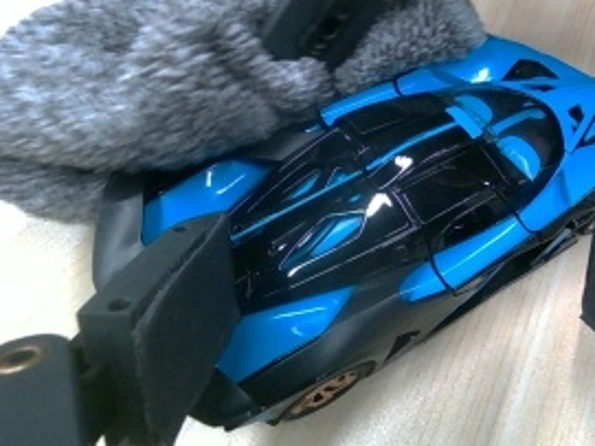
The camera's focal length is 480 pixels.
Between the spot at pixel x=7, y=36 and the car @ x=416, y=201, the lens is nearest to the car @ x=416, y=201.
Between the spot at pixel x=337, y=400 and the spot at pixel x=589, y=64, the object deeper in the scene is the spot at pixel x=589, y=64.
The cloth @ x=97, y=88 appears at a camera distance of 121 mm.
